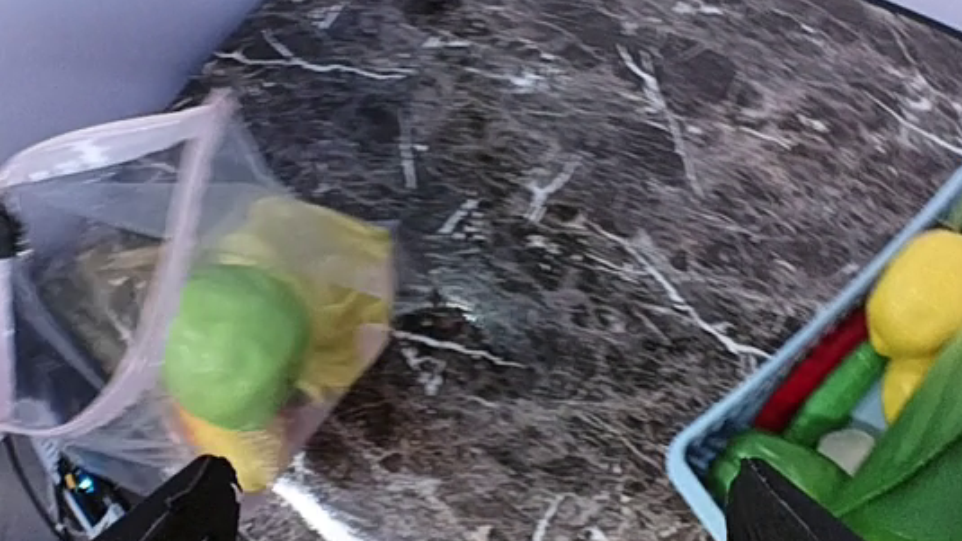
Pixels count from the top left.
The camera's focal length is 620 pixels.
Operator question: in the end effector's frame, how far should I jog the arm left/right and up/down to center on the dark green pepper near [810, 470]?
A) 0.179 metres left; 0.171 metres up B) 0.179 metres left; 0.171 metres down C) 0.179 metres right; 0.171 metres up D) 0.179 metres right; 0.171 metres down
D
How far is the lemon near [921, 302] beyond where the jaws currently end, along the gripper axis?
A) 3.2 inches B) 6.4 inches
B
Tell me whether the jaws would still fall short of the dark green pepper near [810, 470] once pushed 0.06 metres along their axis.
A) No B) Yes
B
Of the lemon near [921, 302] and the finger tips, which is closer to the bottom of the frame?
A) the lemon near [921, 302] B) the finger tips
B
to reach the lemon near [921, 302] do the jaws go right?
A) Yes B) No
A
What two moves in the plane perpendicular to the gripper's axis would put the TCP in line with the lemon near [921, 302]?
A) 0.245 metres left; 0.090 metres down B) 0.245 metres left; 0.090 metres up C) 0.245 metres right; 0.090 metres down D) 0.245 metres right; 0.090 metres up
C
